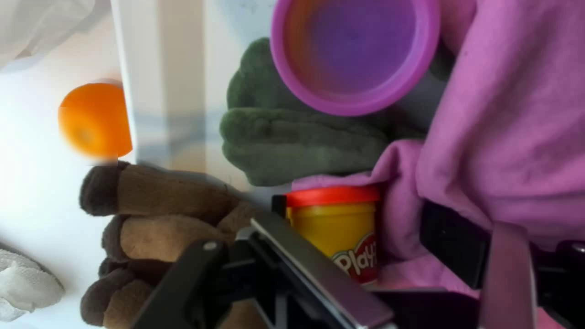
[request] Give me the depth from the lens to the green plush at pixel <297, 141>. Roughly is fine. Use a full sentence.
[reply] From the viewpoint of this photo, the green plush at pixel <297, 141> is 156 millimeters away.
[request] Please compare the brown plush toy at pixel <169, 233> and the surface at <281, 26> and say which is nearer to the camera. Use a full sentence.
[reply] Between the surface at <281, 26> and the brown plush toy at pixel <169, 233>, the nearer to the camera turns out to be the surface at <281, 26>.
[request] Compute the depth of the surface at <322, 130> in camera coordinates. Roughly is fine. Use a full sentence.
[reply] Seen from the camera, the surface at <322, 130> lies at a depth of 154 millimeters.
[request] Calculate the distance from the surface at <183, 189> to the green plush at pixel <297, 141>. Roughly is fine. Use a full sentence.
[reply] The direct distance between the surface at <183, 189> and the green plush at pixel <297, 141> works out to 80 millimeters.
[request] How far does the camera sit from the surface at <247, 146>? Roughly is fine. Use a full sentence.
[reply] The camera is separated from the surface at <247, 146> by 161 millimeters.
